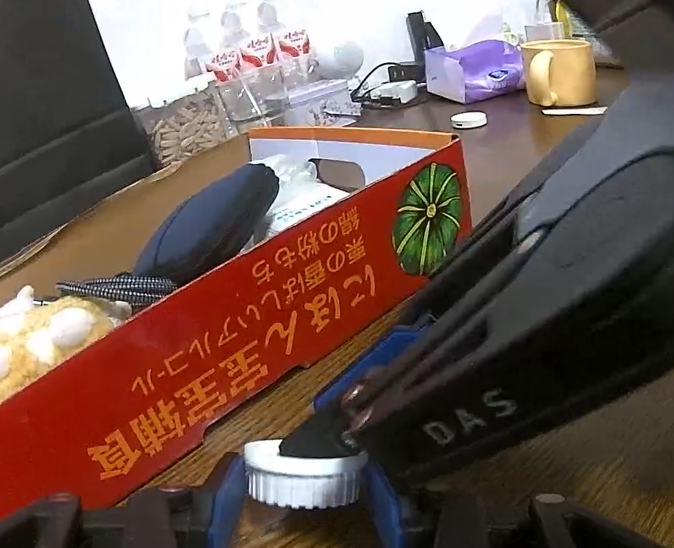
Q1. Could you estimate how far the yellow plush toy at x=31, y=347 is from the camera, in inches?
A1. 9.5 inches

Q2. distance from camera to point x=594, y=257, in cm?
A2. 7.2 centimeters

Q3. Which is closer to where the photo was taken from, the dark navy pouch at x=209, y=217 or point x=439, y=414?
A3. point x=439, y=414

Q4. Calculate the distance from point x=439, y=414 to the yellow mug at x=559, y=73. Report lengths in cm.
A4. 58.8 centimeters

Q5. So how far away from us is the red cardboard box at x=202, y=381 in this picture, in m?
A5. 0.200 meters

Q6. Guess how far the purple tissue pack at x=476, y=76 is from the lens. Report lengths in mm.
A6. 660 millimeters

